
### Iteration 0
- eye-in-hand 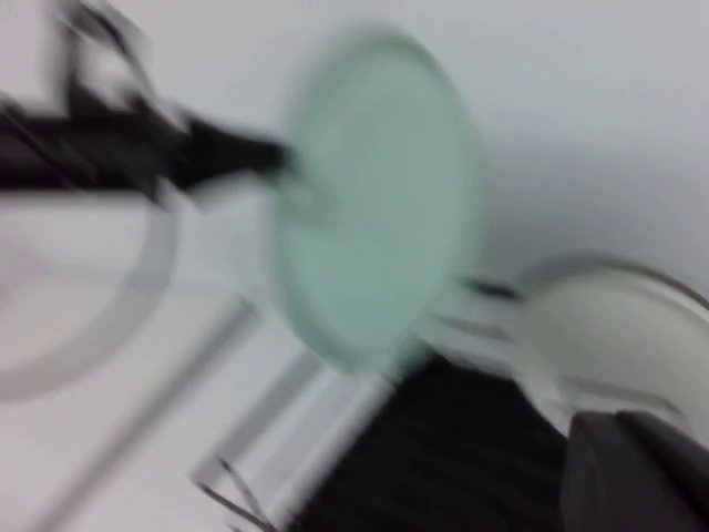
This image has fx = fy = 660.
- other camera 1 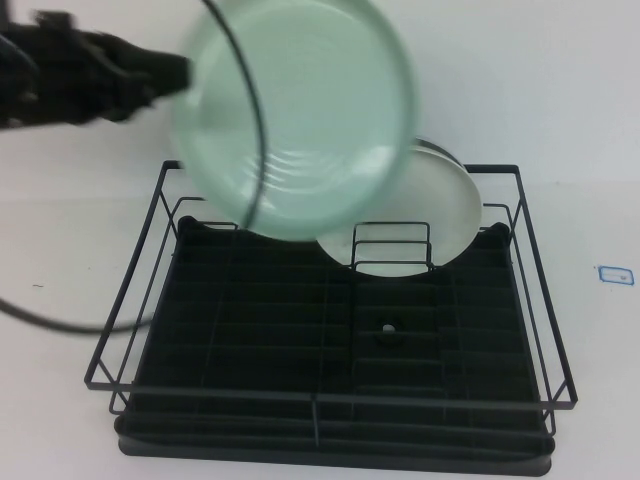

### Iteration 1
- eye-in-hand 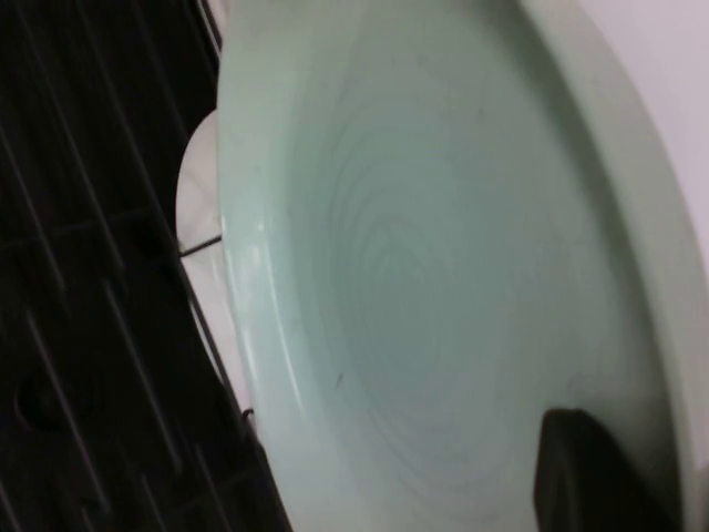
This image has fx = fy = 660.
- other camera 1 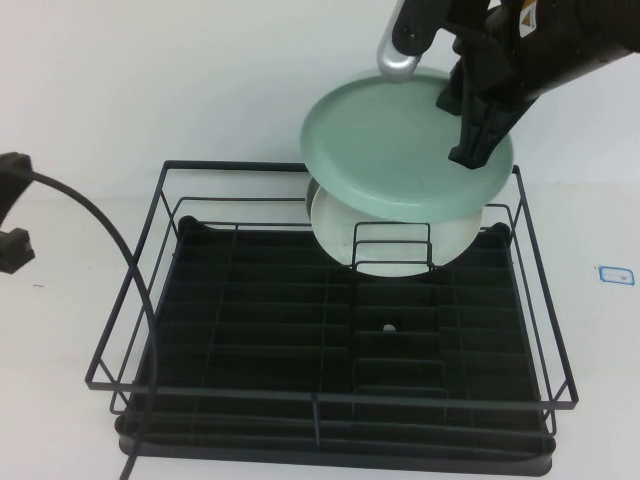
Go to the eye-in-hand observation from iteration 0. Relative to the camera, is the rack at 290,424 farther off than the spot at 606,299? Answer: Yes
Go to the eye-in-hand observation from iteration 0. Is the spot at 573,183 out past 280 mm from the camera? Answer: Yes
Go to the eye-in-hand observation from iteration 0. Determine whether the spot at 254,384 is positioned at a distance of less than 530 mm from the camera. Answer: No
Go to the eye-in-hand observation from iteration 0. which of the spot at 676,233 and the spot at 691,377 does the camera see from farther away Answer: The spot at 676,233
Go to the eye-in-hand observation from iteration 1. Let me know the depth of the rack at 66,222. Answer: 322 mm
